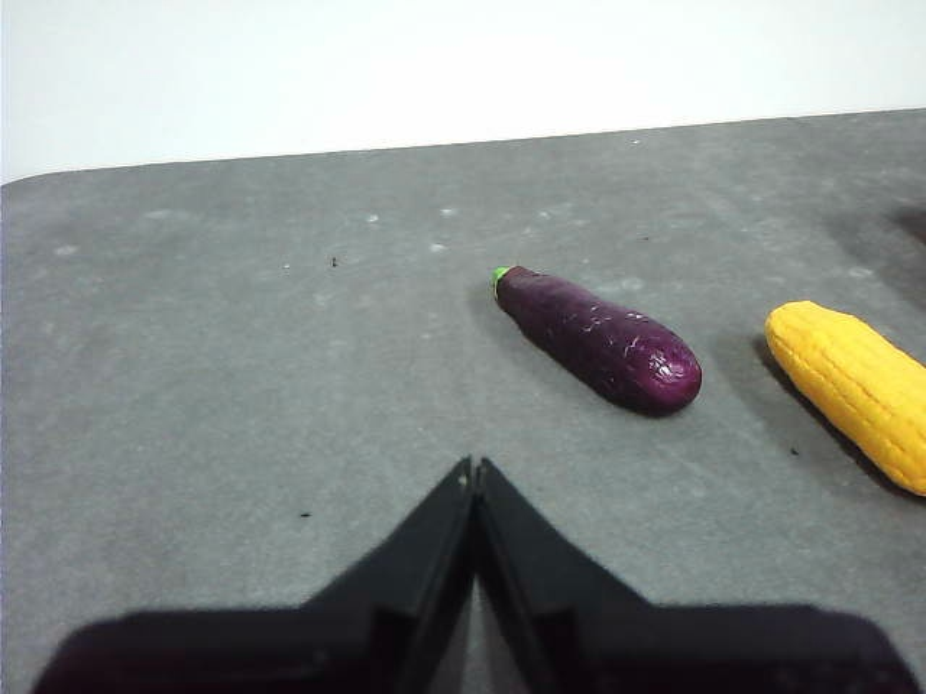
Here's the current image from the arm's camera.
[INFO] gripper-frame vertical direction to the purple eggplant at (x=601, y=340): down
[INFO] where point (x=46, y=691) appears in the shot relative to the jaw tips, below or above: below
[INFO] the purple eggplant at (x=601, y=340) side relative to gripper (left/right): right
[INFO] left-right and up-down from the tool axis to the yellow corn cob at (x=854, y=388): 17 cm right / 5 cm down
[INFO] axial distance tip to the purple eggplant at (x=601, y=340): 19 cm
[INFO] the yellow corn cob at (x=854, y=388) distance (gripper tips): 23 cm
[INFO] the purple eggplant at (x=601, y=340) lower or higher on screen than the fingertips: higher
